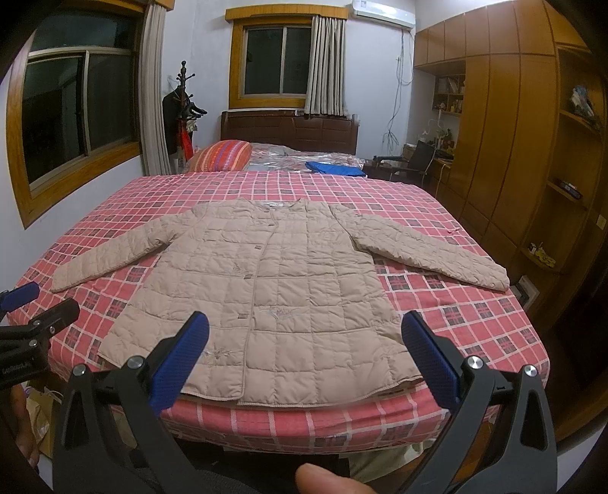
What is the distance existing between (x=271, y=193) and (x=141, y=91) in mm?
2093

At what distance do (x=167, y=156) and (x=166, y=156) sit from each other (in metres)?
0.011

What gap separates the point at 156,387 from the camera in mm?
62

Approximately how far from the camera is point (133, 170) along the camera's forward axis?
171.4 cm

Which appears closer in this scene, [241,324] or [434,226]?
[241,324]

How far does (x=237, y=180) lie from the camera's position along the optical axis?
2.959 ft

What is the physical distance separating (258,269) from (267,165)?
190.4cm

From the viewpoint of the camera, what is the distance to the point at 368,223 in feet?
2.030

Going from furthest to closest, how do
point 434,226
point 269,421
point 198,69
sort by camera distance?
point 198,69 > point 434,226 > point 269,421

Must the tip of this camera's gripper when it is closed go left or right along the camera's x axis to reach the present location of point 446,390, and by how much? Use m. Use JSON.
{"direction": "right", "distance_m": 0.053}

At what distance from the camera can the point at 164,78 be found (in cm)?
173.3

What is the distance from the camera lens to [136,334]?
29.8 centimetres

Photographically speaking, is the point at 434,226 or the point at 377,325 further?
the point at 434,226

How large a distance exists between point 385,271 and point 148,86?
2554 millimetres

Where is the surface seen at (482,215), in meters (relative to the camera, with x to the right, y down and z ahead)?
(1.360, -0.282, 1.430)

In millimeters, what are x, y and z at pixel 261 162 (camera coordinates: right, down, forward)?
(-446, -883, 2167)

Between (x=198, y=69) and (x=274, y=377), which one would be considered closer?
(x=274, y=377)

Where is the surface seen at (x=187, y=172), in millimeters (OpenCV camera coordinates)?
(-972, -647, 1648)

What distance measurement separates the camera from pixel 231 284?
419 mm

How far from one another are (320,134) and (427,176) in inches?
56.48

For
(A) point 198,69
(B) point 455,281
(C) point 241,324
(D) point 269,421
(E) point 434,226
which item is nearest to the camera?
(D) point 269,421

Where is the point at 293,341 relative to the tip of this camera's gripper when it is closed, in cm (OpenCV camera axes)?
(-2.1, 9.8, 20.7)

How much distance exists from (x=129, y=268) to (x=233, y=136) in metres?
2.884

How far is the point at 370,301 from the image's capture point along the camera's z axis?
1.306 feet

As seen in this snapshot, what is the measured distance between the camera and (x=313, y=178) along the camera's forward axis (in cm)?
93.3

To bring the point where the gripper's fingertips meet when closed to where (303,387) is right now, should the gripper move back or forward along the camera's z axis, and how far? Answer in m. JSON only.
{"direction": "forward", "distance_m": 0.147}

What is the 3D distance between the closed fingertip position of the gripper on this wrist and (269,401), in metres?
0.209
